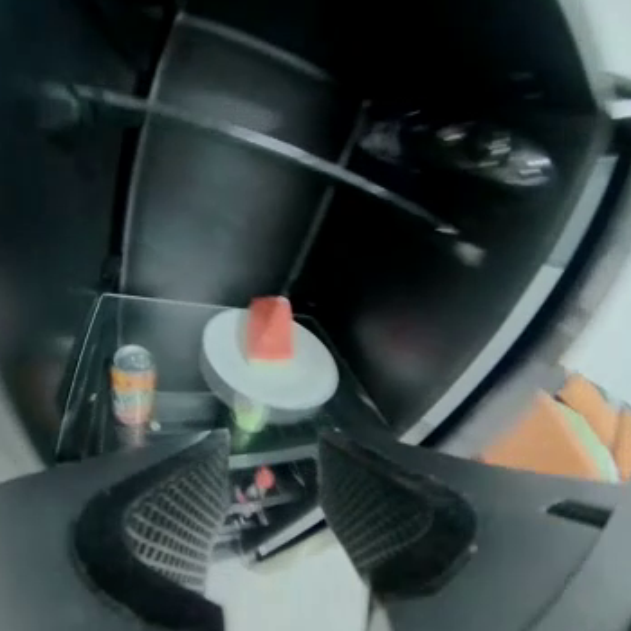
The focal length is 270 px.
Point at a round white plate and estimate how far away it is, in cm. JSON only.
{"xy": [303, 375], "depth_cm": 27.0}
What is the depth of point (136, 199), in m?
0.313
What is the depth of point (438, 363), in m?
0.238
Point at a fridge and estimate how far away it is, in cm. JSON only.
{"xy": [238, 219], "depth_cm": 37.7}
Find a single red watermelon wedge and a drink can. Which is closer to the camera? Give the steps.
Single red watermelon wedge: at (269, 325), depth ≈ 26.4 cm
Drink can: at (132, 383), depth ≈ 31.5 cm
Compare the depths: 26.4 < 31.5
Answer: single red watermelon wedge
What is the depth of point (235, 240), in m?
0.394
